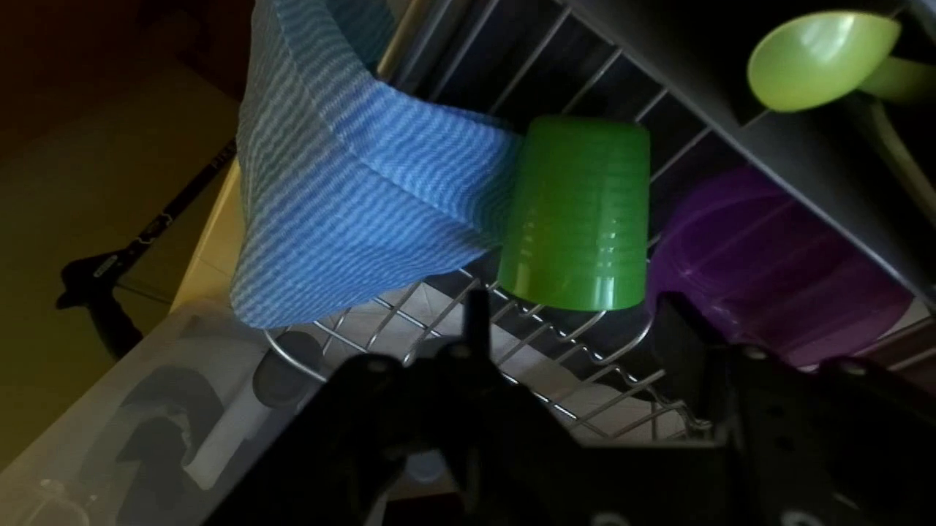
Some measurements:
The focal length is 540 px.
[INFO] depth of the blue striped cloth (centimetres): 23.8
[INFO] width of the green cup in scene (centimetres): 5.9
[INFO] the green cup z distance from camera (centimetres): 21.8
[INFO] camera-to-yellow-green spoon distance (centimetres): 14.2
